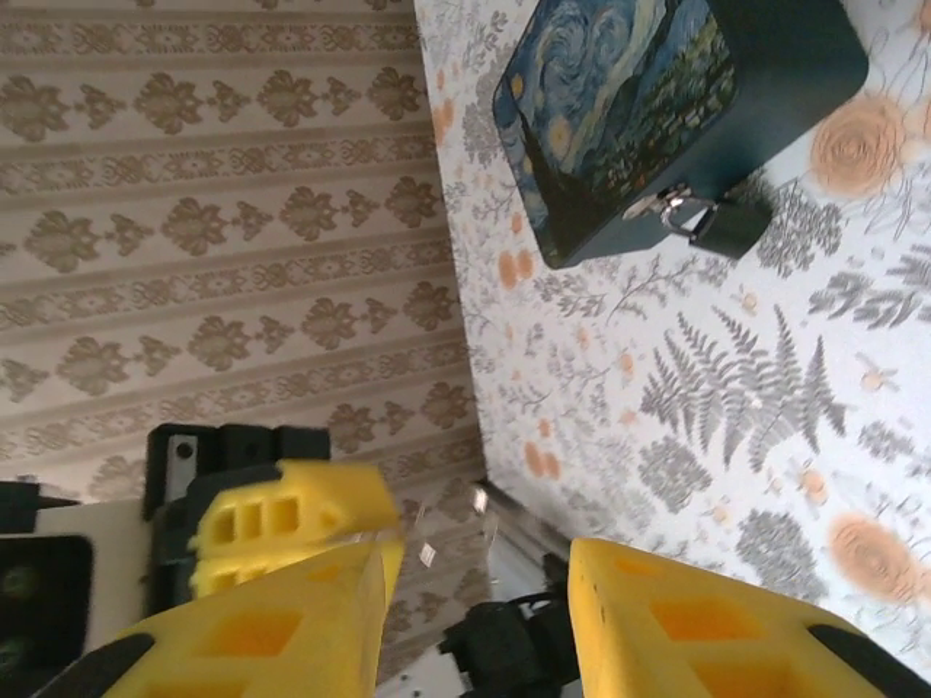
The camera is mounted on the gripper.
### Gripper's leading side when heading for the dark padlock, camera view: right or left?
right

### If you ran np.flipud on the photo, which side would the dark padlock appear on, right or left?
right

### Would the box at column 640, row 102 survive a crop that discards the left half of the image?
yes

